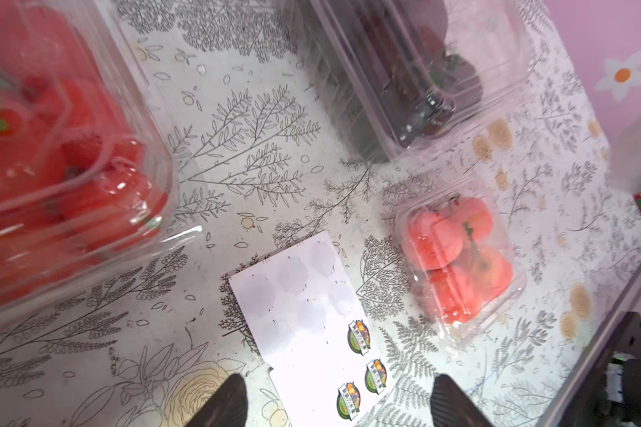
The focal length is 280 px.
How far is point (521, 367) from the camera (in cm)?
25.8
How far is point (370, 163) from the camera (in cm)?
22.6
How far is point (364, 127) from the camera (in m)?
0.189
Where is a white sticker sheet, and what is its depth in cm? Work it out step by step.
Position in the image: (298, 312)
Edges: (279, 251), (355, 424)
Size in pixels = √((355 - 279)² + (424 - 251)²) = 189 px
Physical size ≈ 11.6 cm
Distance from the camera = focal length · physical size / size in pixels = 280 · 11.6 / 189 = 17.2 cm
